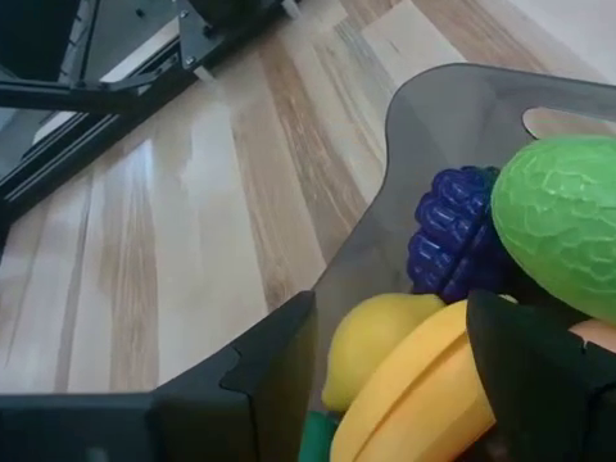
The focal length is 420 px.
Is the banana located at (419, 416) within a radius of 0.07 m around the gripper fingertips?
Yes

